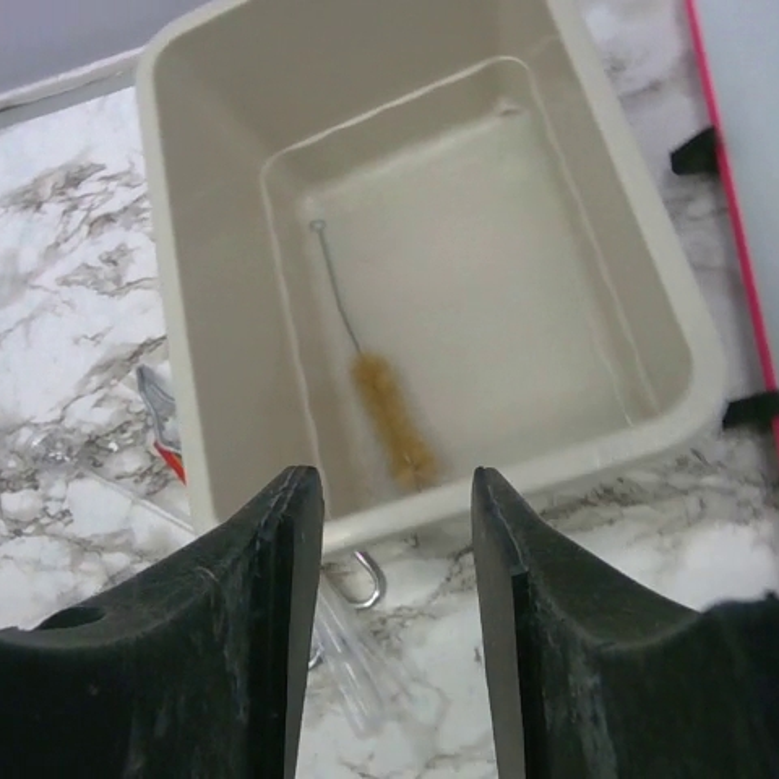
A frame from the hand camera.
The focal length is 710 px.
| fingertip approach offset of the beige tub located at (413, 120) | 34.1 cm. |
